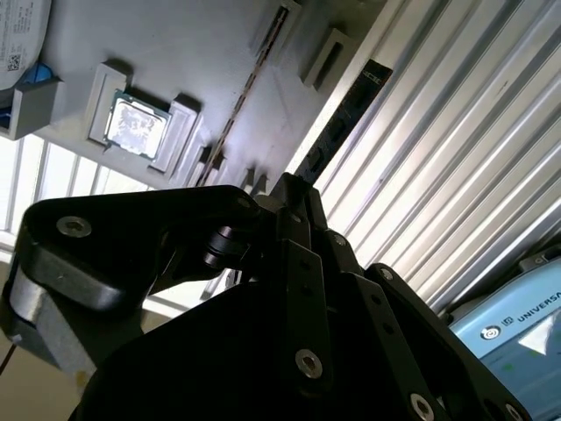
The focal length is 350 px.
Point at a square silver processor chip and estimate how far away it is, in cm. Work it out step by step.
Location: (137, 126)
Edge pixels: (109, 115), (163, 137)
Size in pixels = sqrt((163 - 109)**2 + (137 - 115)**2) = 58 px
Actual size ~ 3.6 cm
Distance = focal length * actual size / size in pixels = 350 * 3.6 / 58 = 21.7 cm
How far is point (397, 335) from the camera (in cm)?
7.9
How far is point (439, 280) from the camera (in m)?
0.325
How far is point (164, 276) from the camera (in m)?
0.094
